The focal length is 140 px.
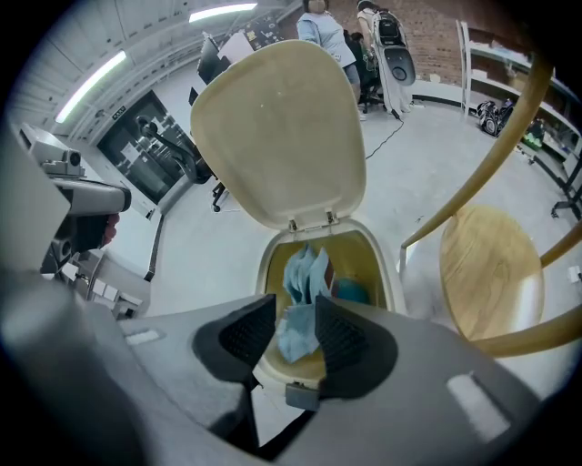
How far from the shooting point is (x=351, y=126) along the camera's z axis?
11.2 cm

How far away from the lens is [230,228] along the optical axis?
3.523ft

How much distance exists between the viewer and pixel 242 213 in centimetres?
112.1

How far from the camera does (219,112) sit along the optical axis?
108 millimetres

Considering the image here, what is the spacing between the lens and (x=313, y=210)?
221 mm

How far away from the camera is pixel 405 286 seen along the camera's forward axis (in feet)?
1.355

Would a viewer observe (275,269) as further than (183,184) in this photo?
No

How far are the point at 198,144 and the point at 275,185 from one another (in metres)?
0.114

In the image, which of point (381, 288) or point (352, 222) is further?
point (352, 222)

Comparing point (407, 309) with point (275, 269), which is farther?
point (407, 309)

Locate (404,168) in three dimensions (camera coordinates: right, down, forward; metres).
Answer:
(0.707, -0.389, 0.705)

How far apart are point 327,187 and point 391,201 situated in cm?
65.0

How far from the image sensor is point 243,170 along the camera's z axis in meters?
0.168

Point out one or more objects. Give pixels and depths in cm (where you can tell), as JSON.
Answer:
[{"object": "crumpled blue paper", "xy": [297, 327]}, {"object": "bin", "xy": [268, 265], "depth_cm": 24.0}]

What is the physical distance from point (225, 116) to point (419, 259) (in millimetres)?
704

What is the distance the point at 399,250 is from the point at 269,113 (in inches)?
24.95

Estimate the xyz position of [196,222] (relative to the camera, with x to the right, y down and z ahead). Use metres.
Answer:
(-1.187, -0.081, 1.466)

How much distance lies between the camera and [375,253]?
17.9 cm
